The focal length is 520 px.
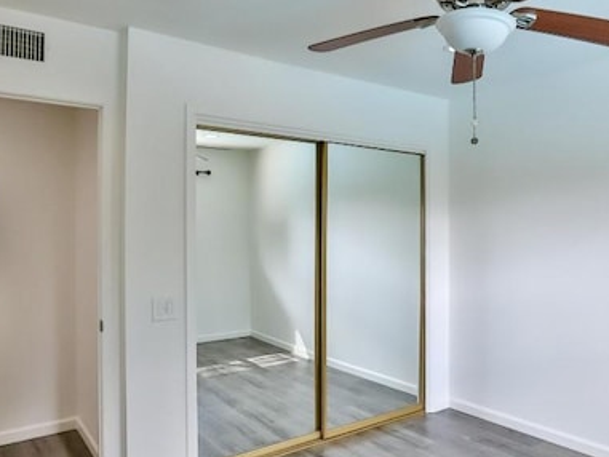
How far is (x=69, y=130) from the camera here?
13.2ft

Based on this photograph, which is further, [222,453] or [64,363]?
[64,363]

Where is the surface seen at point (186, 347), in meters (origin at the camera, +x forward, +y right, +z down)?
(3.01, -0.64, 0.66)

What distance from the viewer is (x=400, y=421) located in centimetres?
389

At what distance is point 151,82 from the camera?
114 inches

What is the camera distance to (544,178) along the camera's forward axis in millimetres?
3412

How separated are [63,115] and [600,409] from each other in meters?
4.16

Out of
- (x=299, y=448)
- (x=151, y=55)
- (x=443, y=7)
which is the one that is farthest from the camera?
(x=299, y=448)

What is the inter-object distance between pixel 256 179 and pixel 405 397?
2.04 m

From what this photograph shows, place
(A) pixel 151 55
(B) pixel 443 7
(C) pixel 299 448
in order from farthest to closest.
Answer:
(C) pixel 299 448 → (A) pixel 151 55 → (B) pixel 443 7

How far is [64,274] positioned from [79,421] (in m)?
1.05

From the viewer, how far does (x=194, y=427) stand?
9.89ft

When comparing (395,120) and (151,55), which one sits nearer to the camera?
(151,55)

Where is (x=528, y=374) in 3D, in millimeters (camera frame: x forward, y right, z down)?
(3513, 1568, 1025)

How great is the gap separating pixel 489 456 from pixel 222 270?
2.19 metres

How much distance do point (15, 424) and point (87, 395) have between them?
549 millimetres

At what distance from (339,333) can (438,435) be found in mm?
994

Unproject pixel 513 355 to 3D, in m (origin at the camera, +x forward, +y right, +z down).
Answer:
(3.61, 1.50, 0.91)

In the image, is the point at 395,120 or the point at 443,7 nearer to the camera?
the point at 443,7

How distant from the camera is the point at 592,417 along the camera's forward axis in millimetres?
3136

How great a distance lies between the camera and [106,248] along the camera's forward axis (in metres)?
2.89

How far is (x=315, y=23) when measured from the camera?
8.56 ft

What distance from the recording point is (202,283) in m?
3.72
